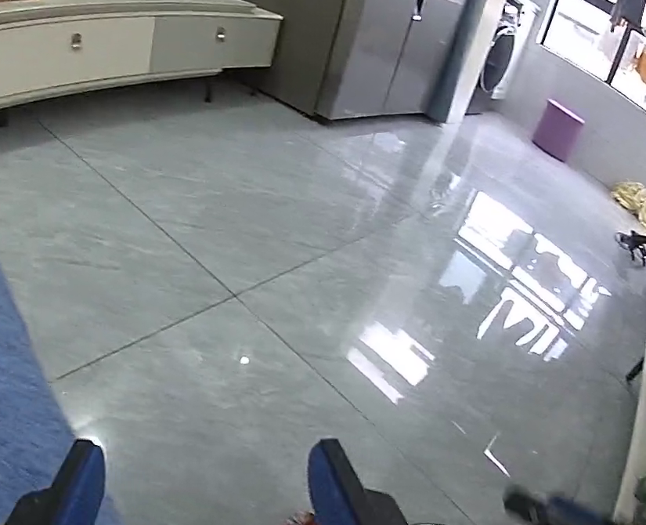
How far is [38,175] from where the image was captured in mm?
1055

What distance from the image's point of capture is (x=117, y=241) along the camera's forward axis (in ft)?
3.115

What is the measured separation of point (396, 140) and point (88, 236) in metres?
1.465

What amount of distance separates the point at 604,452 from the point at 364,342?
2.228 feet

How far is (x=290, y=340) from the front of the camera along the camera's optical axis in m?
0.891

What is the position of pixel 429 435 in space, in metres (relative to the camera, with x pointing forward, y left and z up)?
(0.824, -0.205, -0.303)

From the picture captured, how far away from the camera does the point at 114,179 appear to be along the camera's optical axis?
114.0 cm

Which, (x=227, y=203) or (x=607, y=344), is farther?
(x=607, y=344)

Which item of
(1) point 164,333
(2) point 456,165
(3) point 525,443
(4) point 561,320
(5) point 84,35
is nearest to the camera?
(1) point 164,333

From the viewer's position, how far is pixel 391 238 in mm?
1328

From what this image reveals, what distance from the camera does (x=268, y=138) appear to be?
162.0 cm

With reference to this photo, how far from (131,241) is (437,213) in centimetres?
101.2

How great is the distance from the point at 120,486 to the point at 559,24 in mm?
4018

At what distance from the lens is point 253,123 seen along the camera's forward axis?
168.7 cm

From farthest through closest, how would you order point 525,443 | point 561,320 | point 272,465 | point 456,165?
point 456,165 > point 561,320 > point 525,443 > point 272,465

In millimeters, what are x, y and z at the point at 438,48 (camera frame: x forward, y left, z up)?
(2157, -609, 1040)

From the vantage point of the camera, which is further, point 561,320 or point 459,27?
point 459,27

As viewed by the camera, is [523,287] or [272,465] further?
[523,287]

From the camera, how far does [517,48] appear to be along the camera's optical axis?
3.090 metres

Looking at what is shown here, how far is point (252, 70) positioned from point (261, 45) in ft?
0.667

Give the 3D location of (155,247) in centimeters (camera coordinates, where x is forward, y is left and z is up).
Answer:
(97.5, 35.3, 3.6)

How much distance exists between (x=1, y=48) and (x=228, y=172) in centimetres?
74.3

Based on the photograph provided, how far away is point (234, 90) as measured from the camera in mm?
1936
